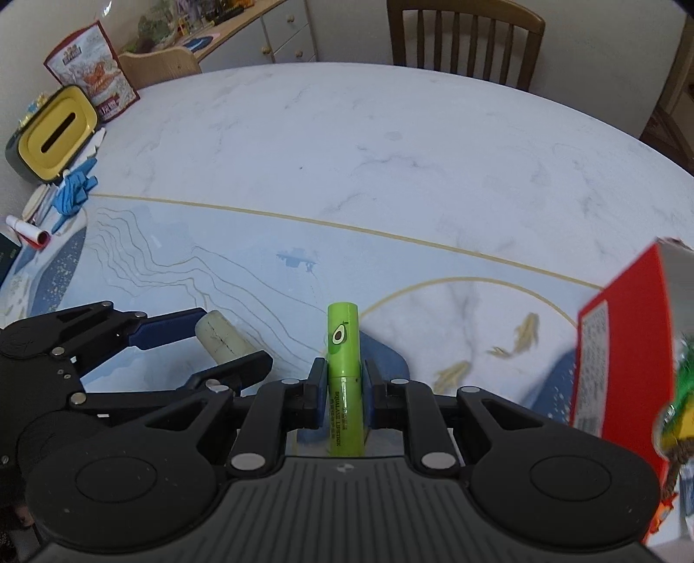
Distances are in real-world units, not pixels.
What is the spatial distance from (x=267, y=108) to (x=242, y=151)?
0.090m

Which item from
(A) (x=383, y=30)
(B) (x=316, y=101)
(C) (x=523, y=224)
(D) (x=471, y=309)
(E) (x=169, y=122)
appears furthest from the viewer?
(A) (x=383, y=30)

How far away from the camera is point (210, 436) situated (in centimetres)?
6.6

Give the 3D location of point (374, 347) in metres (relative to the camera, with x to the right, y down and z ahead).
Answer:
(0.022, 0.041, 0.229)

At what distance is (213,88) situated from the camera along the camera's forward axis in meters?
0.439

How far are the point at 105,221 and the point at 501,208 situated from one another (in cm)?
46.4

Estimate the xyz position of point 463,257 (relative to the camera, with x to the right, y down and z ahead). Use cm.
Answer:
(9.7, -2.6, 25.0)

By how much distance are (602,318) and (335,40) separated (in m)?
1.165

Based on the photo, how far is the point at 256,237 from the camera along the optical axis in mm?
284

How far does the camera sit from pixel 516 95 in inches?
13.42

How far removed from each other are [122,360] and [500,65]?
1.122m

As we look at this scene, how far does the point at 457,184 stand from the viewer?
0.282m

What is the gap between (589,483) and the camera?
0.040 m

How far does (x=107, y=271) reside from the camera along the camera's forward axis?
29.8 centimetres

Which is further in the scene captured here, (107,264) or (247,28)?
(247,28)

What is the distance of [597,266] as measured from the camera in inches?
8.97

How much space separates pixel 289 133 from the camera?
13.60 inches

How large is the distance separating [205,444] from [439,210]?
0.854 ft

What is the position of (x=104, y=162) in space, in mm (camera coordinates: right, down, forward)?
(-405, -215, 410)

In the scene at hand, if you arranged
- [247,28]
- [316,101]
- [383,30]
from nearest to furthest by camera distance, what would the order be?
[316,101] → [247,28] → [383,30]

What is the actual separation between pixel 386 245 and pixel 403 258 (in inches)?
0.70

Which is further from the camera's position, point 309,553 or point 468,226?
point 468,226

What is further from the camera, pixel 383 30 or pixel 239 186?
pixel 383 30
